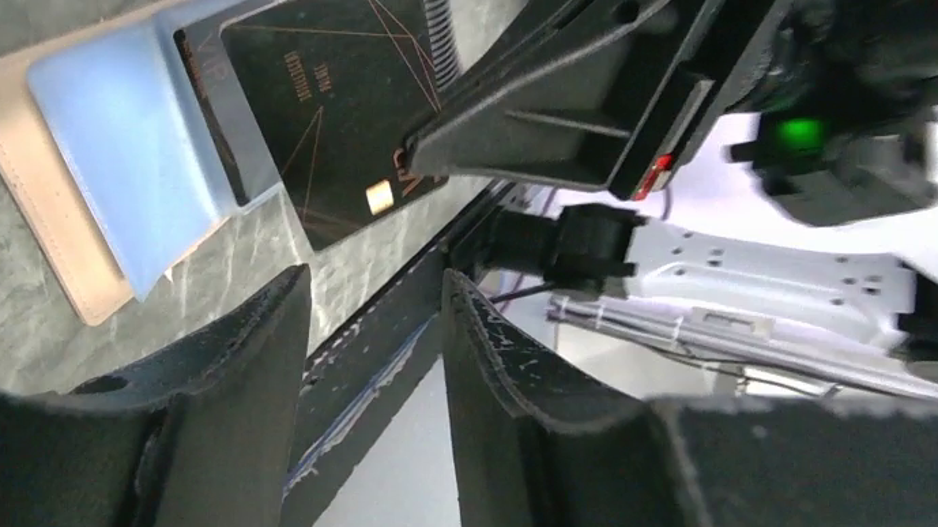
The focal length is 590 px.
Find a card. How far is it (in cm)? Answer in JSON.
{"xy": [331, 63], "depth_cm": 16.3}
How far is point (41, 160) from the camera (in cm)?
20.2
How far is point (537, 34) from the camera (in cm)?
19.2
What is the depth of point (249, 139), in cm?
26.8
